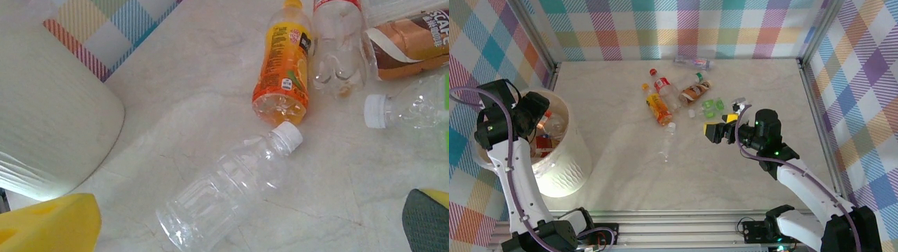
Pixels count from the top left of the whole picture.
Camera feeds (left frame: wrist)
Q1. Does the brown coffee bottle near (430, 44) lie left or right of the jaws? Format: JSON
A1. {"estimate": "right"}

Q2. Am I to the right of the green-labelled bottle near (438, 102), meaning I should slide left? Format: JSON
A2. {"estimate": false}

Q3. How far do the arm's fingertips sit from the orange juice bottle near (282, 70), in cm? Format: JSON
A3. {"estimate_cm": 26.4}

